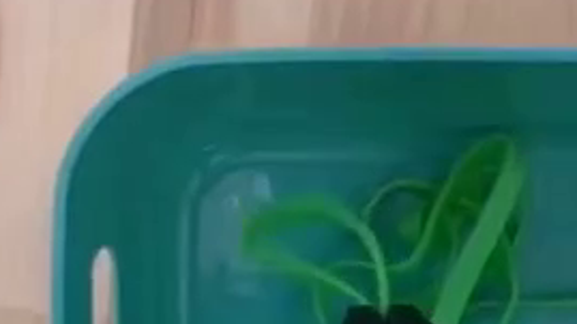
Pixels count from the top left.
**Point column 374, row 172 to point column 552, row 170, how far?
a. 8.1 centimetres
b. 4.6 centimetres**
b

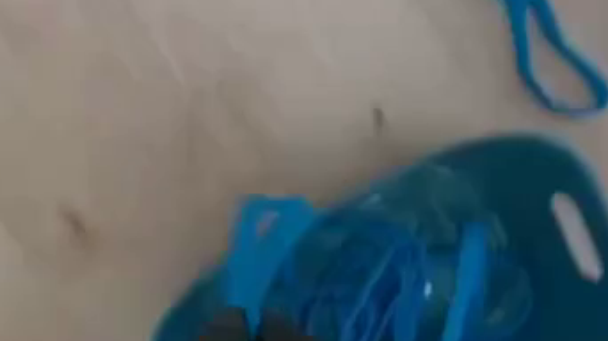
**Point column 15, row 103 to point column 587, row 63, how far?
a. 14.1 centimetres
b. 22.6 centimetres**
b

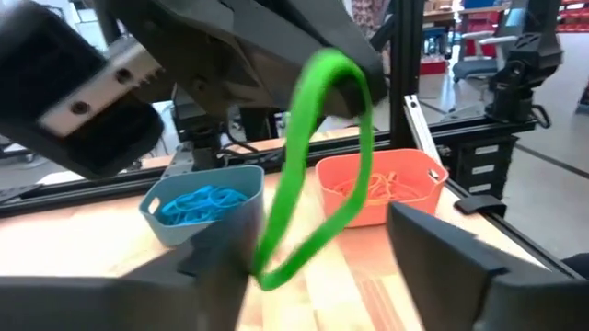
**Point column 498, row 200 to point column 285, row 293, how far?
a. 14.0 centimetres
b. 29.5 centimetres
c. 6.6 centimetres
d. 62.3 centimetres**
b

